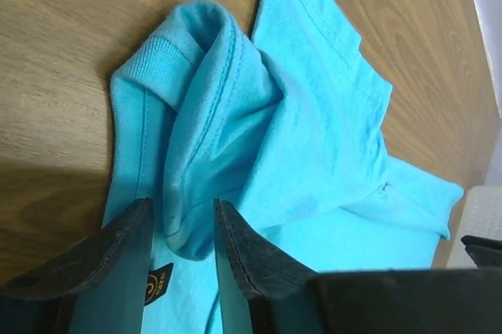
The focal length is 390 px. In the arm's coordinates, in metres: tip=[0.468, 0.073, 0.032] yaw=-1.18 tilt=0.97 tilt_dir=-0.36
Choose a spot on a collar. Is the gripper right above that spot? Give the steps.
Collar: at (201, 118)
Going straight down, the gripper lands at: (177, 203)
Offset right in the image ≈ 0.004 m
Offset up in the image ≈ 0.034 m
Image right, in the arm's axes = (cos(yaw), sin(yaw)) = (cos(-1.18), sin(-1.18)) = (0.381, -0.925)
Image up, in the arm's axes = (-sin(yaw), cos(yaw)) = (0.925, 0.381)
Move = offset right * image right + offset up * image up = 0.004 * (0.381, -0.925) + 0.034 * (0.925, 0.381) = (0.033, 0.009) m
Goal = tip + move = (0.468, 0.073) + (0.033, 0.009) = (0.501, 0.082) m
Distance to move = sqrt(0.033^2 + 0.009^2) = 0.034 m
Lined up (within 0.02 m)? 0.034 >= 0.02, so no
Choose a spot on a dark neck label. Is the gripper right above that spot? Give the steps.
Dark neck label: at (159, 283)
Going straight down, the gripper lands at: (177, 203)
Offset right in the image ≈ -0.005 m
Offset up in the image ≈ -0.036 m
Image right, in the arm's axes = (cos(yaw), sin(yaw)) = (cos(-1.18), sin(-1.18)) = (0.381, -0.925)
Image up, in the arm's axes = (-sin(yaw), cos(yaw)) = (0.925, 0.381)
Move = offset right * image right + offset up * image up = -0.005 * (0.381, -0.925) + (-0.036) * (0.925, 0.381) = (-0.035, -0.009) m
Goal = tip + move = (0.468, 0.073) + (-0.035, -0.009) = (0.433, 0.064) m
Distance to move = sqrt((-0.035)^2 + (-0.009)^2) = 0.036 m
Lined up (within 0.02 m)? 0.036 >= 0.02, so no
